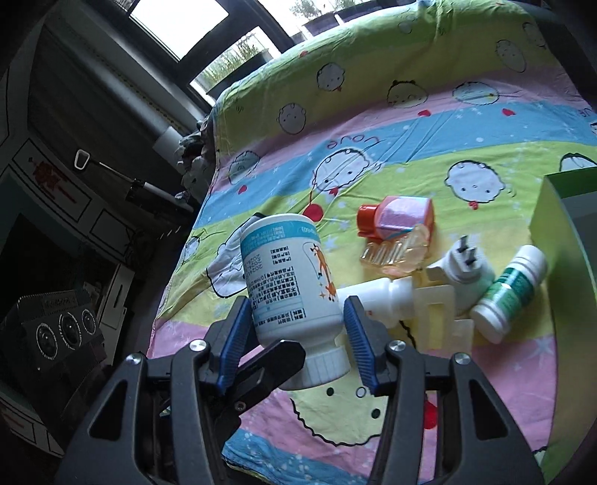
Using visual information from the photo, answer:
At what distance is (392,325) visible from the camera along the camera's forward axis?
17.0cm

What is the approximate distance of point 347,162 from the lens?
13.78 inches

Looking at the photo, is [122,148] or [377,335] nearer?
[377,335]

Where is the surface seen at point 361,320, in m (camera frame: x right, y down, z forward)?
(0.027, 0.034, 0.095)

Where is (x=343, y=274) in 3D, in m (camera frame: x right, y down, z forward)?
(0.049, 0.034, 0.256)

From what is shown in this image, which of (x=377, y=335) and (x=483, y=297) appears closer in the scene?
(x=377, y=335)

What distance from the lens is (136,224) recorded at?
1981 millimetres

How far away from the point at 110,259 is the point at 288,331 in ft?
8.30

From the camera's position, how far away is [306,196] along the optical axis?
0.37m

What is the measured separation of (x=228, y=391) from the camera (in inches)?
3.04

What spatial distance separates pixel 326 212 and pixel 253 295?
0.23 metres

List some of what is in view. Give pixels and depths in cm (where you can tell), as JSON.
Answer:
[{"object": "white bottle", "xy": [377, 299], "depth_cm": 17.2}, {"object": "orange-capped bottle", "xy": [396, 218], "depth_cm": 21.1}, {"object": "white plug", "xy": [463, 269], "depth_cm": 13.7}, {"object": "clear blister strip", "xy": [396, 254]}, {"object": "green-labelled bottle", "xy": [508, 295]}]

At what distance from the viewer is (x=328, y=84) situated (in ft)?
1.41

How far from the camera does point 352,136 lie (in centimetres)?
39.0

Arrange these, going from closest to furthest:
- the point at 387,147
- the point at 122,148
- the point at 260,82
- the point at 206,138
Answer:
the point at 387,147 → the point at 260,82 → the point at 206,138 → the point at 122,148

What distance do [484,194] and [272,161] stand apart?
0.45 m

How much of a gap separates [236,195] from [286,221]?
437 millimetres

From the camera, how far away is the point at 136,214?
1839 millimetres
